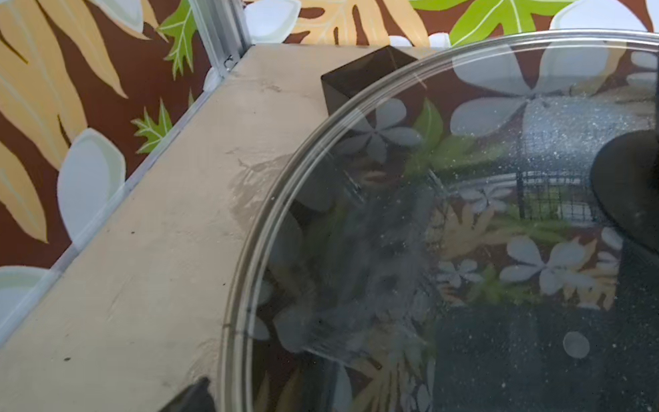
I'd like the distance from the camera to the point at (x=259, y=187). Report lengths in centimeters.
Answer: I'd estimate 34.3 cm.
I'm trying to figure out if the point at (x=32, y=330) or the point at (x=248, y=403) is closer to the camera. Which?
Answer: The point at (x=248, y=403) is nearer.
What is the depth value of the point at (x=234, y=359)? Report lengths in centimeters.
Answer: The point at (x=234, y=359) sits about 14.8 cm away.
What depth does the camera see the point at (x=149, y=94) at? Report lengths in centimeters.
Answer: Roughly 46.2 cm.
Estimate the distance from the camera to the point at (x=195, y=372). Report lengths in centimeters.
Answer: About 25.7 cm from the camera.
Can you estimate how far the point at (x=149, y=94) is from the point at (x=259, y=187)? Report lengths in centimeters.
Answer: Looks like 18.5 cm.
How far does the camera sit from the point at (x=278, y=27)? Report lengths in centimeters.
Answer: Approximately 52.8 cm.
Measure how far the point at (x=32, y=330) and the point at (x=278, y=27) are from each other. Report lengths in centimeters.
Answer: My estimate is 35.6 cm.
